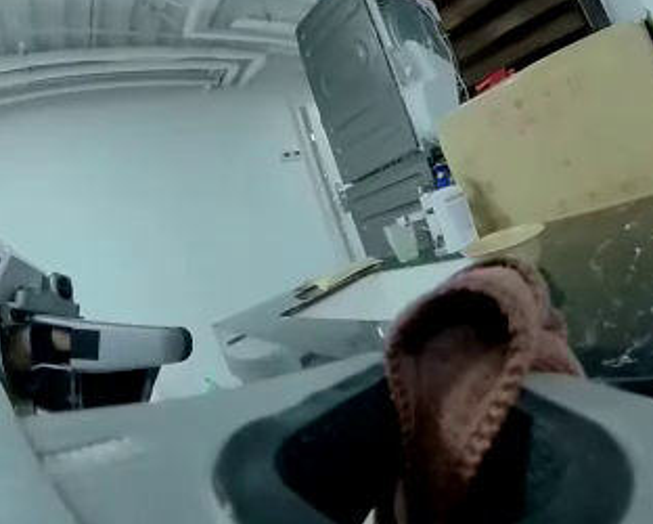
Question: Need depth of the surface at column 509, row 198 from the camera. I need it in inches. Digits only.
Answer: 24.7

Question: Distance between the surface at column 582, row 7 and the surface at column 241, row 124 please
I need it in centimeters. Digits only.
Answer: 289.7

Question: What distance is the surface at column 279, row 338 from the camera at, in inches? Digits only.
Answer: 21.7

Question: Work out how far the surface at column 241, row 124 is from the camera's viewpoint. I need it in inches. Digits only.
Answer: 108.7

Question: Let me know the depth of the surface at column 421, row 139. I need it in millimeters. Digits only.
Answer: 1055

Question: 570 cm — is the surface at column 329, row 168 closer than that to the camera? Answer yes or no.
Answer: yes

